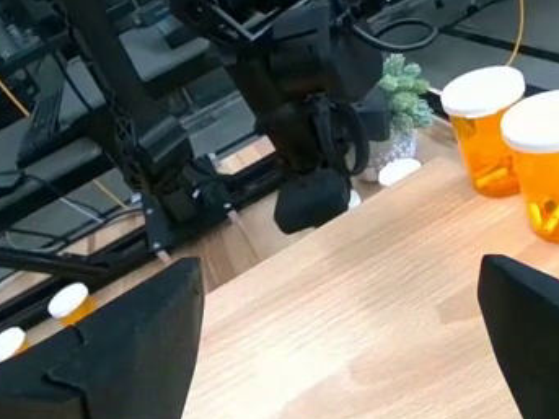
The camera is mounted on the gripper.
> how far left or right do the fingers have to go to be in line with the small translucent orange pill bottles at pixel 556,165
Report lengths in m. Just the number. Use signs: + is right.
0.108
> What is the remaining forward travel for the fingers to reach the small translucent orange pill bottles at pixel 556,165, in m? Just the number.
0.135
